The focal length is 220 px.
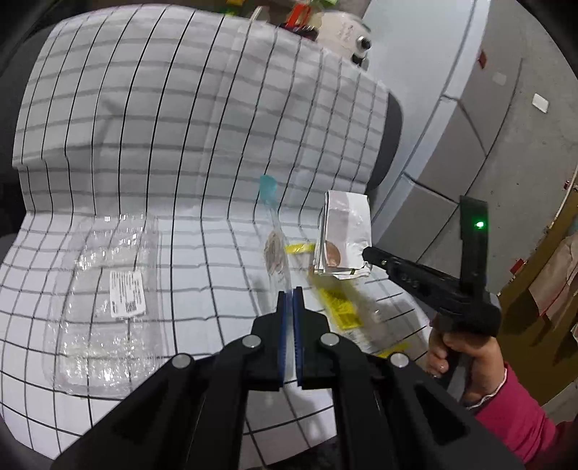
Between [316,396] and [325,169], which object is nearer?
[316,396]

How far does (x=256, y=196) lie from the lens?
1.251ft

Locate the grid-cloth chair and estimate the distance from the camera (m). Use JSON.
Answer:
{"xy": [180, 144], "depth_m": 0.266}

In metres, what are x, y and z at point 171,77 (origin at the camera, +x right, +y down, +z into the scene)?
(-0.154, -0.220, 0.202)

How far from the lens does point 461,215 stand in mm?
148

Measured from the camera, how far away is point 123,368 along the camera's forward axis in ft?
0.428

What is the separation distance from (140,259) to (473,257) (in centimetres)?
34.8

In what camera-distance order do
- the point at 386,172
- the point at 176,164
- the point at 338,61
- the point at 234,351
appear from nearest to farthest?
the point at 234,351 → the point at 176,164 → the point at 338,61 → the point at 386,172

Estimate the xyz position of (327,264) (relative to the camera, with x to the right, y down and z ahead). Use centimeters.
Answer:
(4.5, 2.4, 25.3)

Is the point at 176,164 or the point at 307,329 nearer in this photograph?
the point at 307,329

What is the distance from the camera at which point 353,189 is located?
0.449 metres

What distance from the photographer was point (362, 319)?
286 mm

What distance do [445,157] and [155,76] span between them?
0.686 meters

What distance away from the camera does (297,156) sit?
36.7cm

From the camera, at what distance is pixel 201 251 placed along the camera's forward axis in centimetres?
28.3

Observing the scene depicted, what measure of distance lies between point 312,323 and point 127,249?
0.873ft

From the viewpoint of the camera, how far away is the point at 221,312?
217 mm

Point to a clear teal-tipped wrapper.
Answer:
(277, 239)

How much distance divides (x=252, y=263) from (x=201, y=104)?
23.7 centimetres
